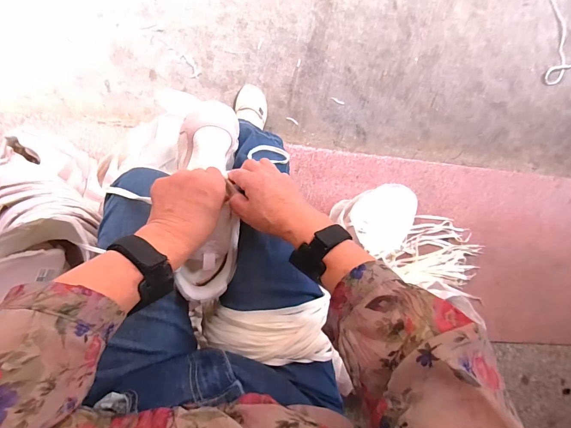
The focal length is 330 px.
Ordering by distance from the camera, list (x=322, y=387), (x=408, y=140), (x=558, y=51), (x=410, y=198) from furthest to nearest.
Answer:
(x=558, y=51)
(x=408, y=140)
(x=410, y=198)
(x=322, y=387)

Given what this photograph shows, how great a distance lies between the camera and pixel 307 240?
339 millimetres

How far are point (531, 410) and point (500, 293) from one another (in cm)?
39.8

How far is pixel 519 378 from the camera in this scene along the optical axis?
3.354 feet

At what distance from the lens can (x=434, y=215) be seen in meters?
0.987

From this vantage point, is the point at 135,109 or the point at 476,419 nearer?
the point at 476,419

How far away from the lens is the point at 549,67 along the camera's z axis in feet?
3.662

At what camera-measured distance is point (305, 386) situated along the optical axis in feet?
1.345

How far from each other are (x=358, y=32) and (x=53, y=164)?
2.868 ft

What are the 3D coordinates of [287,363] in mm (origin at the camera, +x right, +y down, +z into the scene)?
(2, 184, 406)

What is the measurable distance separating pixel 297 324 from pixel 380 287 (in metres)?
0.153

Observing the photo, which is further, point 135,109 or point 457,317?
point 135,109

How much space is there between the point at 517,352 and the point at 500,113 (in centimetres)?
74.1

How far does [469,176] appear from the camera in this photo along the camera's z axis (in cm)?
100.9

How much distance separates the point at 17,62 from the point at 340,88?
850 millimetres

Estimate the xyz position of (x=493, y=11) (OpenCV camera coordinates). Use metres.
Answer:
(0.664, -0.646, 1.102)

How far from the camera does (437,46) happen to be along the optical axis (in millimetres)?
1048

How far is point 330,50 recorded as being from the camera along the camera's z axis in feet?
3.206

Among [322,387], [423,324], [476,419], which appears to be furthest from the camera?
[322,387]

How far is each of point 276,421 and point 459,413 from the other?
0.130 metres

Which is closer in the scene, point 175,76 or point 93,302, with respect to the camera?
point 93,302

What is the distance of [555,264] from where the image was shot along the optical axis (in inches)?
41.29

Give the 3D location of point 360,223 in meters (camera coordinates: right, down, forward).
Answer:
(0.192, 0.025, 0.868)
